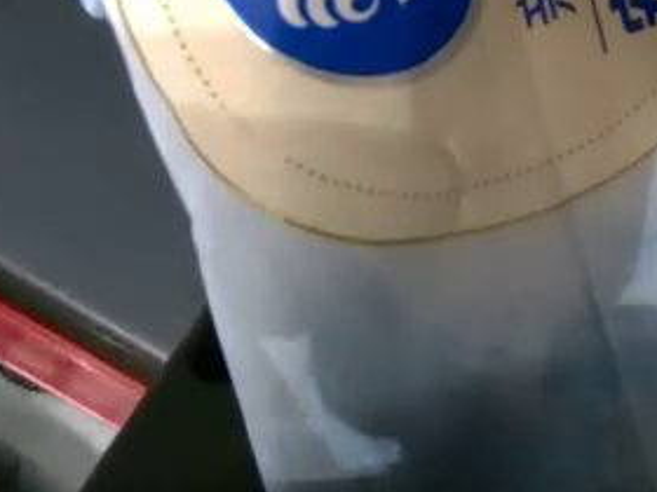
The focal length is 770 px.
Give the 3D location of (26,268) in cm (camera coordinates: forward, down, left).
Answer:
(29.9, 0.7, 10.5)

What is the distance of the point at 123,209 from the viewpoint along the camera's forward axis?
0.305m

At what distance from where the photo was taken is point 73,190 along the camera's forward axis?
306 millimetres

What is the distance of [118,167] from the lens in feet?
1.015

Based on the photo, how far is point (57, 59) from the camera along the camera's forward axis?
1.041ft

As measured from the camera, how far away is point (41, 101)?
0.313 meters

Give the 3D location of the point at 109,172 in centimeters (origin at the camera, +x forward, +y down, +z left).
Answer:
(30.9, -2.9, 8.1)

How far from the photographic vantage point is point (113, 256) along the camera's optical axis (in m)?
0.301

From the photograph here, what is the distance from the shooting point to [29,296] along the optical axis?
0.298 meters

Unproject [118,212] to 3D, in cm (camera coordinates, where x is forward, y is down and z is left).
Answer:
(30.6, -1.3, 7.7)

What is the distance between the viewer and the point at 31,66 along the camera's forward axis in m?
0.316

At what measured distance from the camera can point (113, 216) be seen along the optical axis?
305 millimetres
